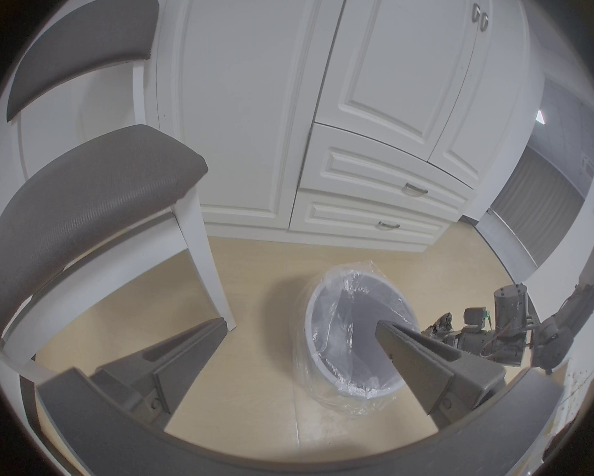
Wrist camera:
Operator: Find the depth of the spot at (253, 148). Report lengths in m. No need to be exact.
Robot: 0.39 metres.
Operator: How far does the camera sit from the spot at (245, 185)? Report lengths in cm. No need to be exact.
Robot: 47 centimetres.
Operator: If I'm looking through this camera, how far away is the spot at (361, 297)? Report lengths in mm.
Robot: 353 millimetres.
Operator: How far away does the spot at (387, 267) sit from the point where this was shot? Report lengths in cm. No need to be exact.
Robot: 69 centimetres.
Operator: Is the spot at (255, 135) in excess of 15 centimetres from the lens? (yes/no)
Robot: Yes.
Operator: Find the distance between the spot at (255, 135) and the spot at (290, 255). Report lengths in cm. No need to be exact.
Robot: 42 centimetres.
